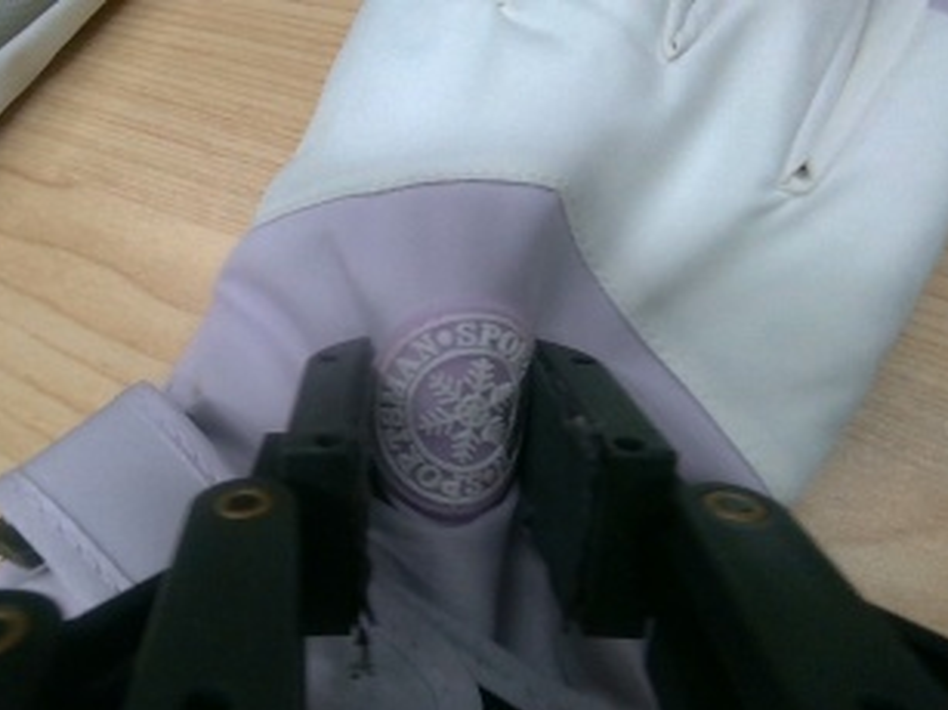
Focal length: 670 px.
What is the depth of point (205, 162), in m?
0.155
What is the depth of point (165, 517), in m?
0.081
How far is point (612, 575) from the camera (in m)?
0.070
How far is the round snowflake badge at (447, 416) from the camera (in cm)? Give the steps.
Actual span ≈ 2.7 cm
Opposite edges: (435, 512), (461, 317)
Apparent span = √((461 − 435)² + (512 − 317)²) = 197 px
Depth = focal length × actual span ÷ apparent span = 670 × 2.7 ÷ 197 = 9.2 cm
